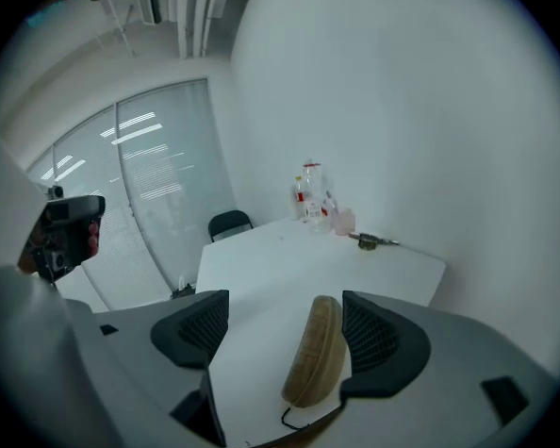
Is the surface at <311, 212> farther from the camera than the surface at <204, 187>?
Answer: No
Depth order question: does the surface at <264, 268> come after the surface at <313, 181> going away from the camera?
Answer: No
Compare the depth of the surface at <231, 208> and the surface at <291, 232>. Which is farther?
Answer: The surface at <231, 208>
How distant is the surface at <238, 229> from the surface at <204, 187> in centimetres?
Answer: About 59.3 cm
How much distance separates the camera from the surface at <238, 229> in centimetres?
Answer: About 159.0 cm
What's the straight distance from the surface at <291, 232> over to the surface at <264, 268> in centimetres?
Answer: About 26.9 cm
